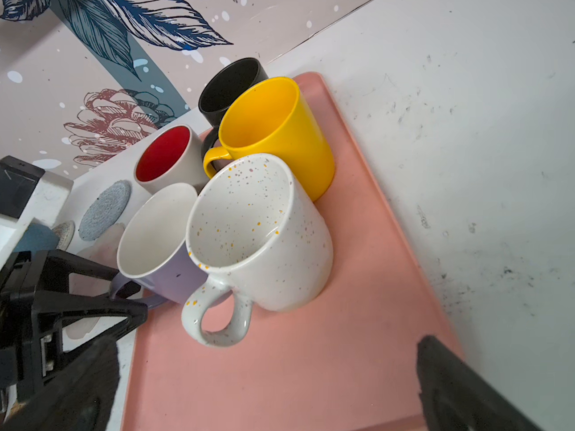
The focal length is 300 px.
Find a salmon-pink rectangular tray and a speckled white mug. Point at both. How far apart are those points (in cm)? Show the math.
Salmon-pink rectangular tray: pixel (315, 385), depth ≈ 20.9 cm
Speckled white mug: pixel (258, 266), depth ≈ 18.2 cm
Gap across the image ≈ 9.3 cm
Depth gap = 20.9 - 18.2 = 2.7 cm
Total distance = sqrt(gap across the image^2 + depth gap^2) = sqrt(9.3^2 + 2.7^2) = 9.7 cm
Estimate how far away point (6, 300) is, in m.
0.20
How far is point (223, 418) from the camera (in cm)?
22.6
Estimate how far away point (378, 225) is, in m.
0.25
